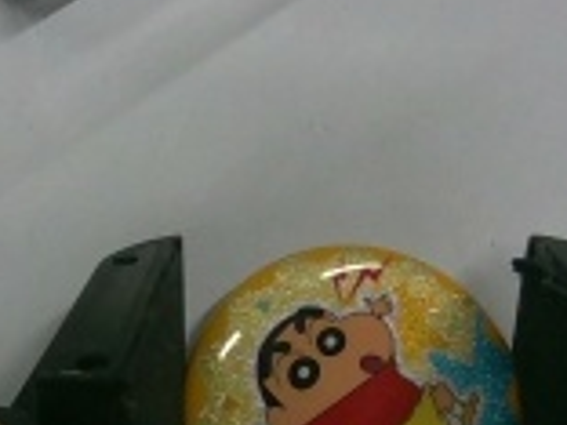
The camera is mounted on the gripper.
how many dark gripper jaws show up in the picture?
there are two dark gripper jaws.
Are the camera and the point at [474, 292] less than 0.061 metres apart?
No.
Camera distance of the round badge near [354, 419]? (in meters)
0.101
Report the depth value at the point at [227, 208]. (in meters)
0.122
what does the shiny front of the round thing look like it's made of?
glossy clear plastic or resin
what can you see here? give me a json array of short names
["round cartoon badge", "gripper jaws", "pale surface"]
I'd like the distance from the camera to the point at [448, 99]. (in meters)
0.131
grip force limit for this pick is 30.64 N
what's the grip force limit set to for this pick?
the grip force limit is 30.64 N.
